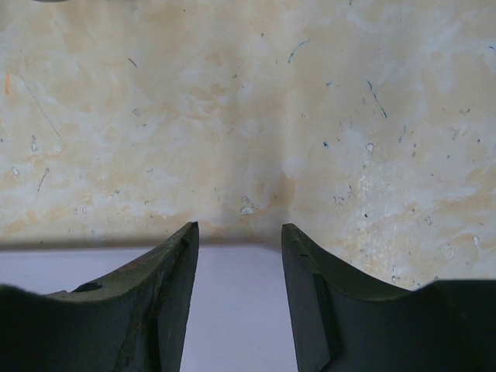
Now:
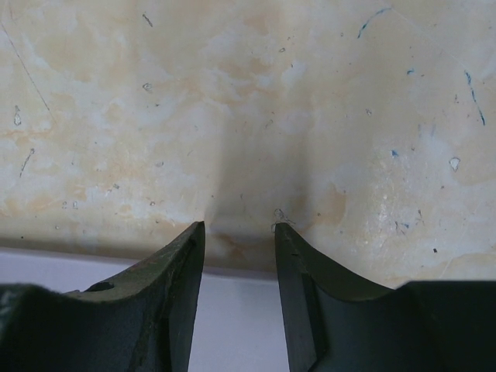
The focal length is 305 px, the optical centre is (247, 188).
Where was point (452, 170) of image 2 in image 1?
[369, 153]
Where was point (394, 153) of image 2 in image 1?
[325, 144]
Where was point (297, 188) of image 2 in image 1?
[256, 178]
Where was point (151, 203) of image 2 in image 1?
[145, 202]
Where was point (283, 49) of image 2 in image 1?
[235, 75]
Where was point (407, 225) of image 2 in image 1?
[342, 198]
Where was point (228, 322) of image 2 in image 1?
[214, 292]
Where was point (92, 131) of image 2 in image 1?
[95, 149]
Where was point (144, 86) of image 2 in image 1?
[133, 111]
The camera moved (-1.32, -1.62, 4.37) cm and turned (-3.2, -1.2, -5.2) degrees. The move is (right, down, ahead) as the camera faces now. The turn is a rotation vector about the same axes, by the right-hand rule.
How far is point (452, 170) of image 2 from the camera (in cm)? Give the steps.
In image 1: (369, 153)
Lens distortion: small
Without the rotation = (369, 153) rotated by (3.2, 1.2, 5.2) degrees = (381, 147)
Parallax in x = 381 − 452 = -71 px
Pixels from centre = 381 − 247 = 134 px
Depth = (focal length × move right − pixels from centre × move ahead) ÷ parallax = (305 × (-1.32) − 134 × 4.37) ÷ (-71) = (-402.6 − 585.58) ÷ (-71) = -988.18 ÷ (-71) = 13.9 cm
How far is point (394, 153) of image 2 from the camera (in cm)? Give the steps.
In image 1: (325, 144)
Lens distortion: small
Without the rotation = (325, 144) rotated by (3.2, 1.2, 5.2) degrees = (337, 134)
Parallax in x = 337 − 394 = -57 px
Pixels from centre = 337 − 247 = 90 px
Depth = (focal length × move right − pixels from centre × move ahead) ÷ parallax = (305 × (-1.32) − 90 × 4.37) ÷ (-57) = (-402.6 − 393.3) ÷ (-57) = -795.9 ÷ (-57) = 14.0 cm
